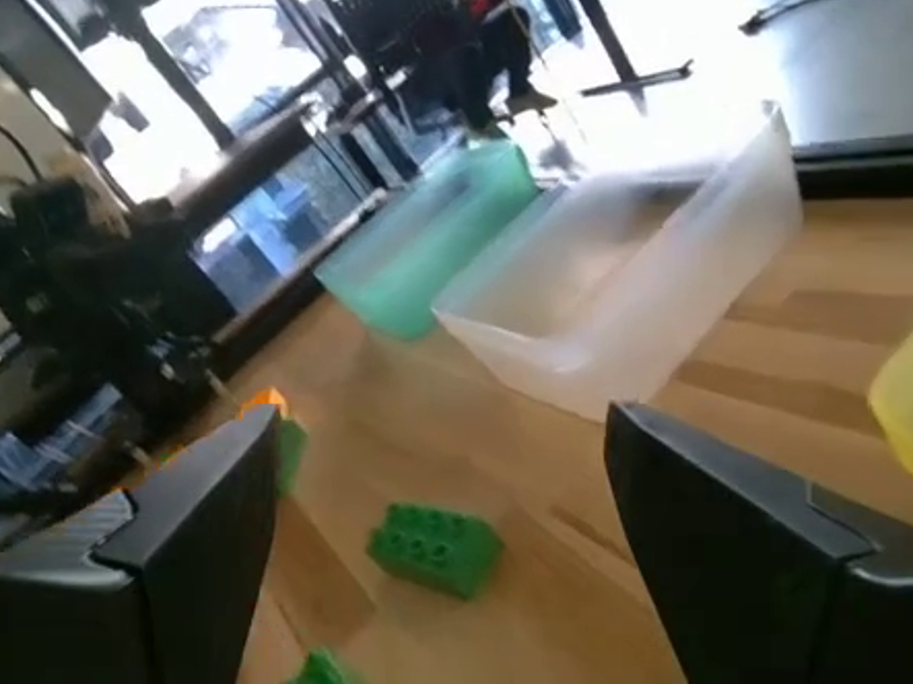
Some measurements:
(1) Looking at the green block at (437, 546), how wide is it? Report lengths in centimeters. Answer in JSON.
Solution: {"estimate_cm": 3.5}
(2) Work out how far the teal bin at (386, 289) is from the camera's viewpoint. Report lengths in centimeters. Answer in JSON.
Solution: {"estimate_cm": 51.4}
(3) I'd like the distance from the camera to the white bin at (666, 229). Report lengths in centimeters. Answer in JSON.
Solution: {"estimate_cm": 30.7}
